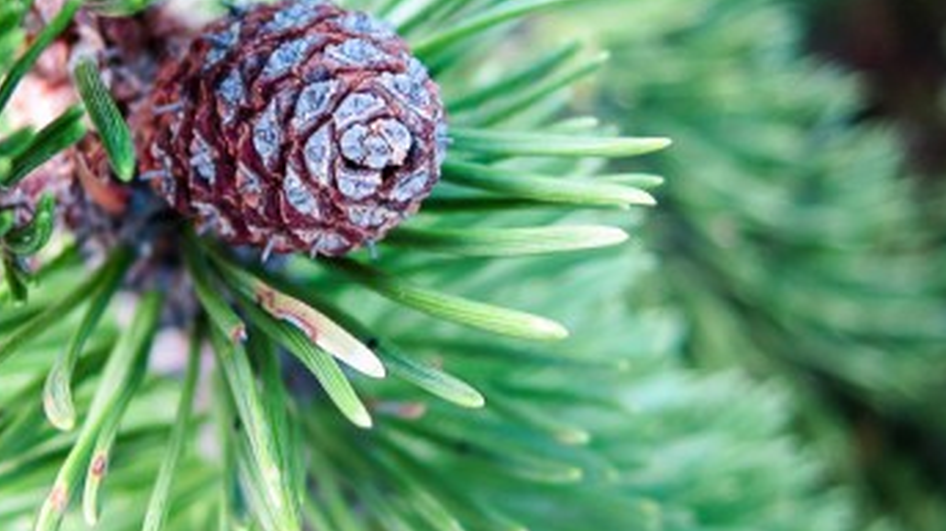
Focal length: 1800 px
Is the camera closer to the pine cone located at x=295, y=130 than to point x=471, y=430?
yes
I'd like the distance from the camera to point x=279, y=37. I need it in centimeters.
Looks like 15.3 cm.
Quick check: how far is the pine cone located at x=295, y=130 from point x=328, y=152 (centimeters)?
Straight line: 0.4 cm.
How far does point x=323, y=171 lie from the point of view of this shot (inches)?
Estimated at 5.7 in.
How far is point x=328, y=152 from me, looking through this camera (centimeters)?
Close to 14.6 cm.
